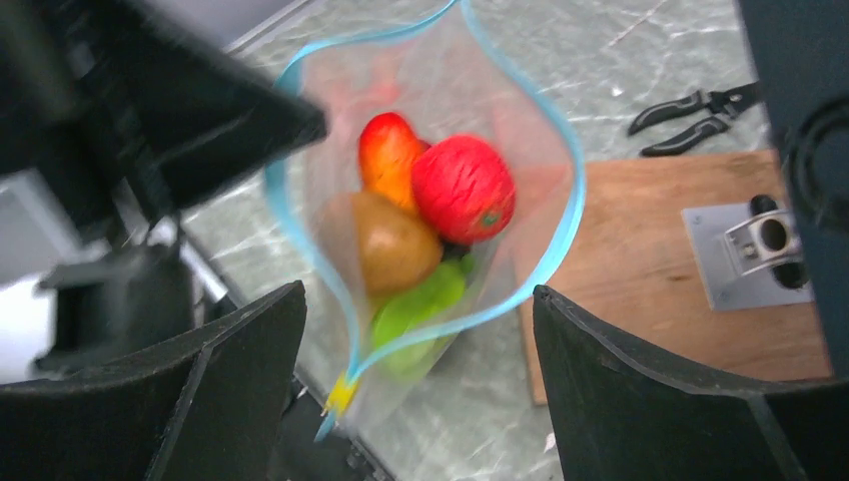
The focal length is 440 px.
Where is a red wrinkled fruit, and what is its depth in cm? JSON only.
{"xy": [464, 187], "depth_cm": 25.7}
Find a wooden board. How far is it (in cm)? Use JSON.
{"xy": [626, 275], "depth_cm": 39.5}
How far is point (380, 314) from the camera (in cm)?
26.8
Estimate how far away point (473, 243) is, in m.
0.280
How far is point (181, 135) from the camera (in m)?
0.154
